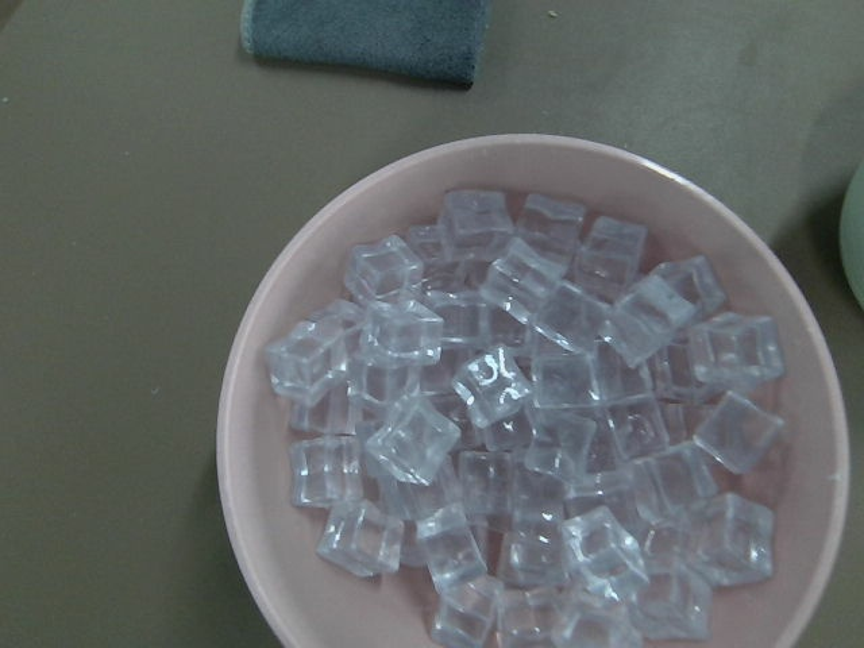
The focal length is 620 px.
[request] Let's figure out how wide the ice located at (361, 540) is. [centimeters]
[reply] 3.1 centimeters
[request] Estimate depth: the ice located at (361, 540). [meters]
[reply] 0.239 meters
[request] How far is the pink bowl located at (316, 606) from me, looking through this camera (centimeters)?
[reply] 21.1 centimeters
